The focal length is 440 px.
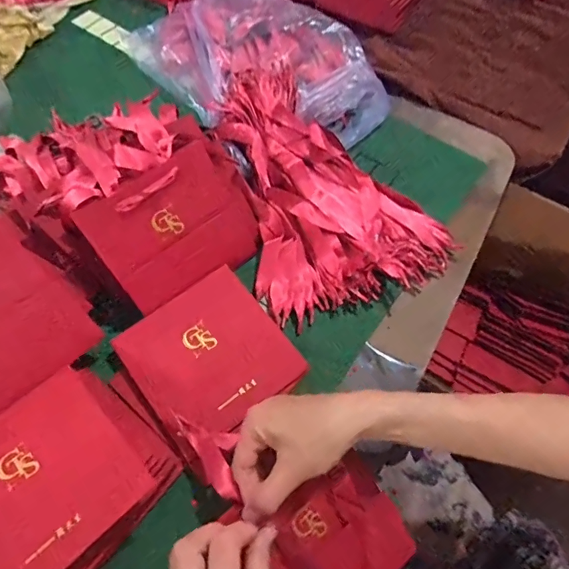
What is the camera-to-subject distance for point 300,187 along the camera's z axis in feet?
1.634

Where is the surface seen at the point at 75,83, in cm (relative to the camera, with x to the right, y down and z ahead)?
(-29.8, -28.6, 62.8)

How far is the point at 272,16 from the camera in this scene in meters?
0.592

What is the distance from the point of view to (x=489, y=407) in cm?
35.0

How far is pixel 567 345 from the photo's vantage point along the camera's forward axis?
2.376 ft

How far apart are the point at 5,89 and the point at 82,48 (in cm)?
14.0

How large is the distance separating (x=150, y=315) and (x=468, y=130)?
1.505ft

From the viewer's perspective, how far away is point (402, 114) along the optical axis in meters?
0.588

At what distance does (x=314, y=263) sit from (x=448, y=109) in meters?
0.340

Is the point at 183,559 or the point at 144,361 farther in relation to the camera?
the point at 144,361

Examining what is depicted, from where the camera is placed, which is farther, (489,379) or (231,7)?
(489,379)

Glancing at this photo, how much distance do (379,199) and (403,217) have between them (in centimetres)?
3.5

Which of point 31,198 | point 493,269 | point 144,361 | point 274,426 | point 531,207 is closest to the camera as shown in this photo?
point 274,426

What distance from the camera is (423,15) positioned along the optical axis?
73.4cm

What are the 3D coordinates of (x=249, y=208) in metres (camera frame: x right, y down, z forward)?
(-0.039, -0.083, 0.484)

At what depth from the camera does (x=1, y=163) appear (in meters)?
0.497

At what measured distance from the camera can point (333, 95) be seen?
52.5cm

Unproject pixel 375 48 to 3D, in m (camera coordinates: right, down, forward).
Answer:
(0.139, -0.359, 0.671)

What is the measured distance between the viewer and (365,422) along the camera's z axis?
1.089ft

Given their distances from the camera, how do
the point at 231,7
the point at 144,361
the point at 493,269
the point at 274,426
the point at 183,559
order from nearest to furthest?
the point at 183,559 → the point at 274,426 → the point at 144,361 → the point at 231,7 → the point at 493,269

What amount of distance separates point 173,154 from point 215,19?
11.98 inches

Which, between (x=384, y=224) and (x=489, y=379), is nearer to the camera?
(x=384, y=224)

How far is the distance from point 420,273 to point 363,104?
24.8cm
